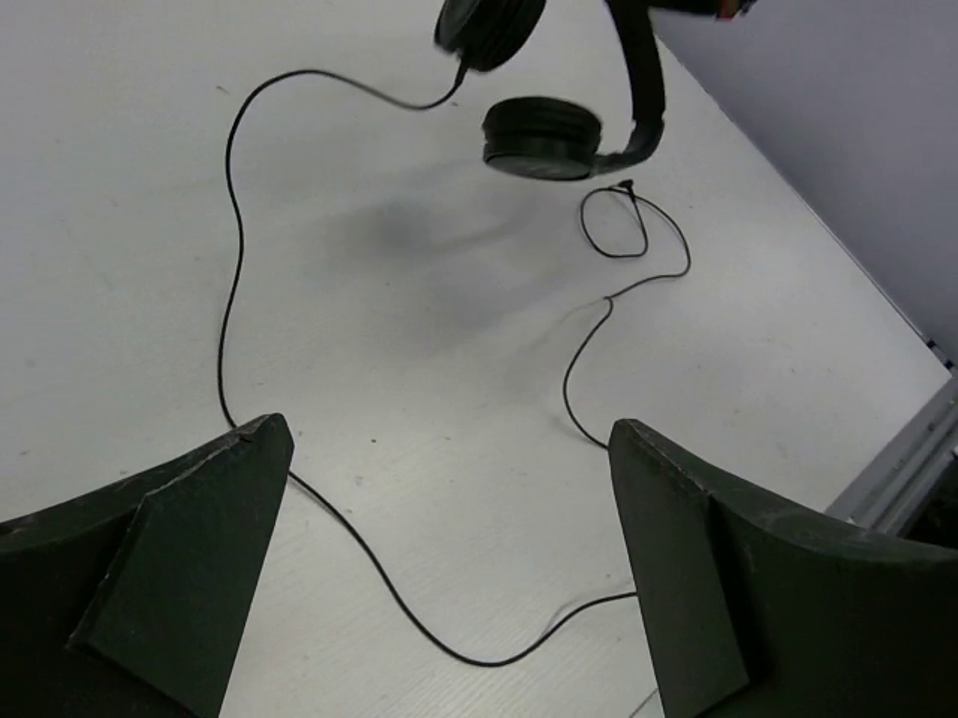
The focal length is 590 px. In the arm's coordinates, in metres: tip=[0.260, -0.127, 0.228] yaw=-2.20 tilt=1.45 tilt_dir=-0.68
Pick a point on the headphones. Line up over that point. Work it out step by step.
Headphones: at (541, 138)
Going straight down, the gripper lands at: (321, 587)
Offset right in the image ≈ 0.066 m
Offset up in the image ≈ 0.207 m
Image right, in the arm's axes = (cos(yaw), sin(yaw)) = (cos(-2.20), sin(-2.20)) = (-0.589, -0.808)
Image up, in the arm's axes = (-sin(yaw), cos(yaw)) = (0.808, -0.589)
Move = offset right × image right + offset up × image up = 0.066 × (-0.589, -0.808) + 0.207 × (0.808, -0.589) = (0.128, -0.175) m
New position = tip + move = (0.260, -0.127) + (0.128, -0.175) = (0.388, -0.302) m
Distance to move = √(0.128² + (-0.175)²) = 0.217 m
Already lined up (within 0.02 m)? 0.217 ≥ 0.02, so no
